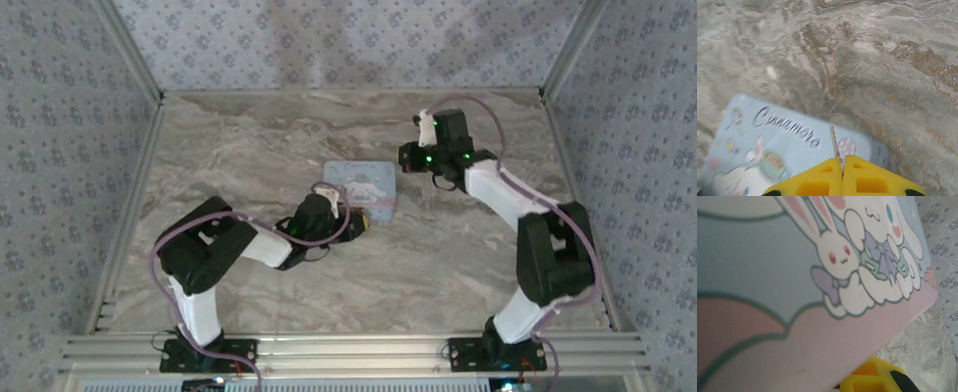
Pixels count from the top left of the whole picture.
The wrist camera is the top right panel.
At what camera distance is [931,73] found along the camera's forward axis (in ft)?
0.687

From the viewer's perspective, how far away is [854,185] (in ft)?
0.222

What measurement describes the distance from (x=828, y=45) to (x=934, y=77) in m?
0.147

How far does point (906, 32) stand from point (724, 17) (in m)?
0.396

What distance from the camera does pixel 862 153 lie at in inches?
5.85

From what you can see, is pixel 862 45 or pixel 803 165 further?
pixel 862 45

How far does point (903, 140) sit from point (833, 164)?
14.5cm

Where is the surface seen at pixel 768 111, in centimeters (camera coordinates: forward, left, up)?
(20.1, 5.7, -1.3)

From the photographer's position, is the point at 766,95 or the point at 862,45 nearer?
the point at 862,45

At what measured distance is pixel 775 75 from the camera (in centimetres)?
32.0

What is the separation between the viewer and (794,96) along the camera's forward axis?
11.47 inches

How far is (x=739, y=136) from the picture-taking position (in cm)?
21.1

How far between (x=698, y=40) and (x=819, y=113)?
384mm

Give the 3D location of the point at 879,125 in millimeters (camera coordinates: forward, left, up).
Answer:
(222, -58, -31)

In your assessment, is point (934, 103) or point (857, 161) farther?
point (934, 103)

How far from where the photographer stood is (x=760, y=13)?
38.7 cm

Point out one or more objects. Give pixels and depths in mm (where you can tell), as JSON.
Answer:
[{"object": "marbled worktop", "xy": [906, 44], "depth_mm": 231}, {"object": "key", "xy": [834, 143]}, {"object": "pale blue tin", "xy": [787, 143], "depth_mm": 180}]

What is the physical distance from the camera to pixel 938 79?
0.204 meters
